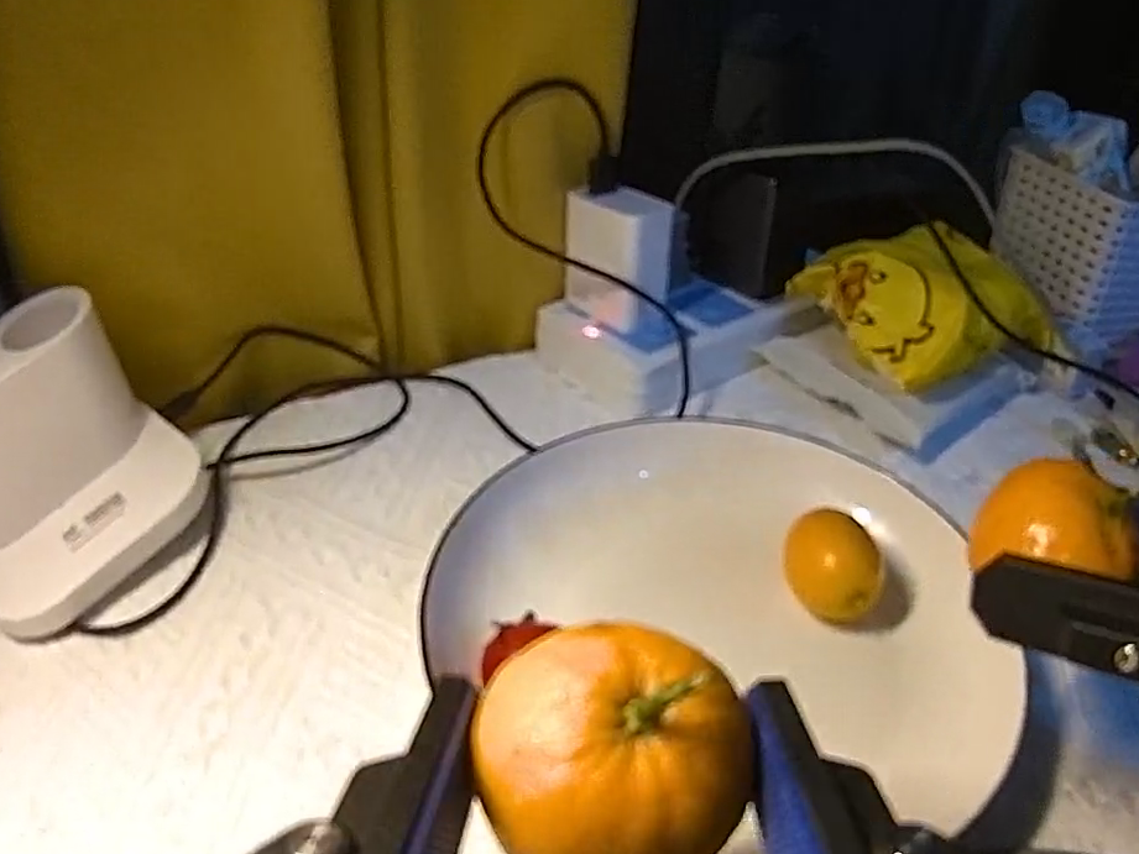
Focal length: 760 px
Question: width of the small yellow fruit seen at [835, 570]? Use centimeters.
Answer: about 3.6 cm

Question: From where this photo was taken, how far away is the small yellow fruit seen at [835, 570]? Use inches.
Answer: about 8.8 in

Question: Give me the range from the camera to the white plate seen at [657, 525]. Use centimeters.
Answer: about 26.2 cm

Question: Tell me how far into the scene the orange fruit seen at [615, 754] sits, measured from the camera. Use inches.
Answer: about 3.8 in

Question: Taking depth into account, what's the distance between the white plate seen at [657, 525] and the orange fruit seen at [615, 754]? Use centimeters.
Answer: about 17.0 cm

